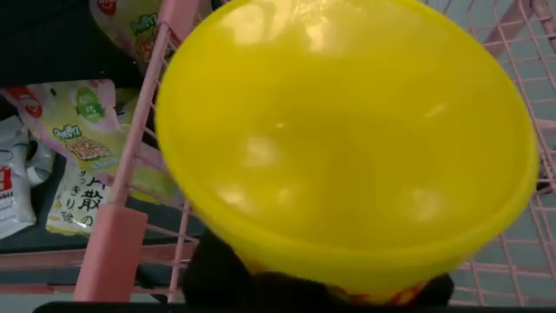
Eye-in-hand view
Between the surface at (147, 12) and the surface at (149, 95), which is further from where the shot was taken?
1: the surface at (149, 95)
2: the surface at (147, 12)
2: the surface at (147, 12)
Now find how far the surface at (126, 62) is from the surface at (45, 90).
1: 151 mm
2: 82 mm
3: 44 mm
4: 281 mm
1: 151 mm
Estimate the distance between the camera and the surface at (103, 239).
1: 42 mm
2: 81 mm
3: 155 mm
3: 155 mm
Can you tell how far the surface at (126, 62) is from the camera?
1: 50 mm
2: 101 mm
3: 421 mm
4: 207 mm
3: 421 mm
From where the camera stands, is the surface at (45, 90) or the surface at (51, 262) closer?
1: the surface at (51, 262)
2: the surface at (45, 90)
2: the surface at (45, 90)
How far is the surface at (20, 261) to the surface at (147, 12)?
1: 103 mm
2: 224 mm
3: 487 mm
3: 487 mm
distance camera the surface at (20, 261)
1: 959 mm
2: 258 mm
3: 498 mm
3: 498 mm
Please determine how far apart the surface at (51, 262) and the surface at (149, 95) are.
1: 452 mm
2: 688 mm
1: 452 mm
